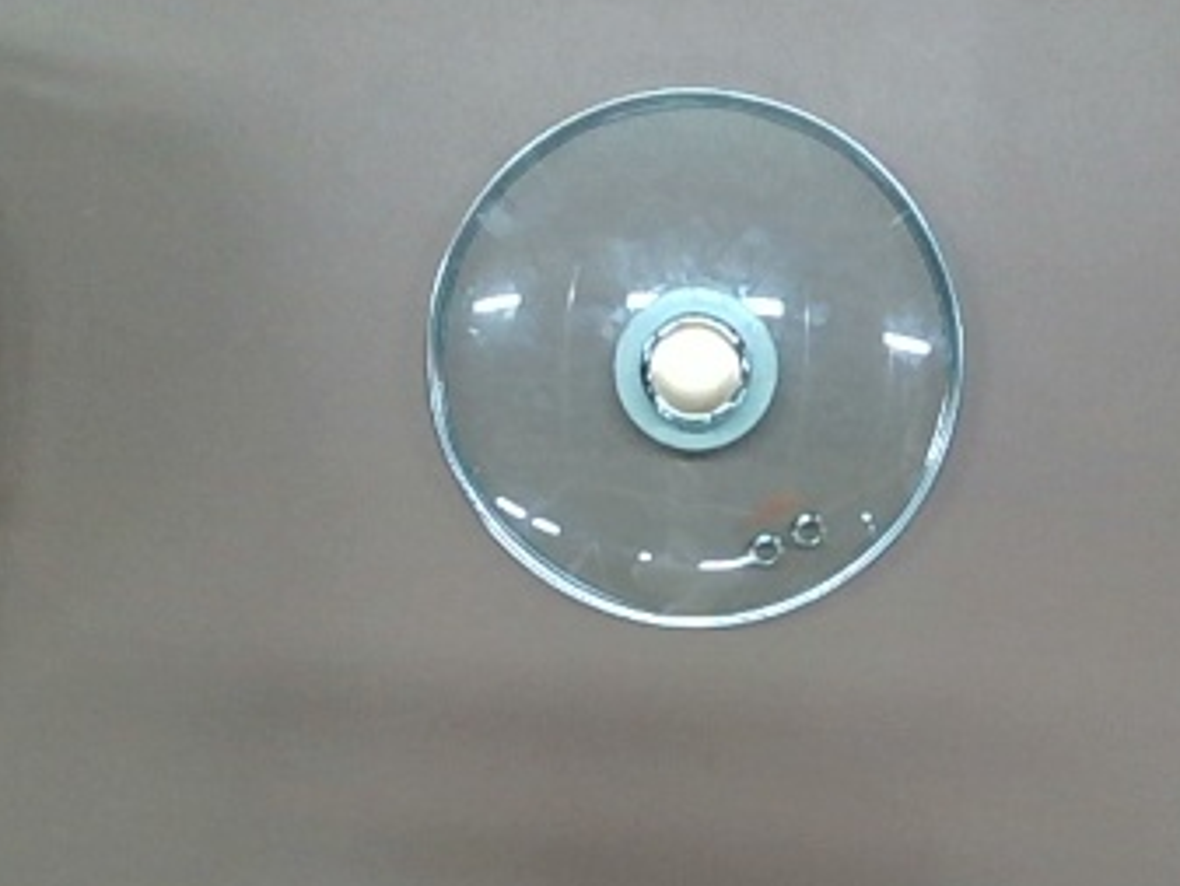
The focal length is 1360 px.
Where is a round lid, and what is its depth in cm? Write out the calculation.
Position in the image: (695, 334)
Edges: (428, 358), (961, 358)
Size in pixels = 961 - 428 = 533 px
Real size ≈ 23.9 cm
Depth = focal length × real size / size in pixels = 1360 × 23.9 / 533 = 61.0 cm
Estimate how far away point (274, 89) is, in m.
0.593
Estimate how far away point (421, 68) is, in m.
0.593
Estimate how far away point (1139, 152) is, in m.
0.601
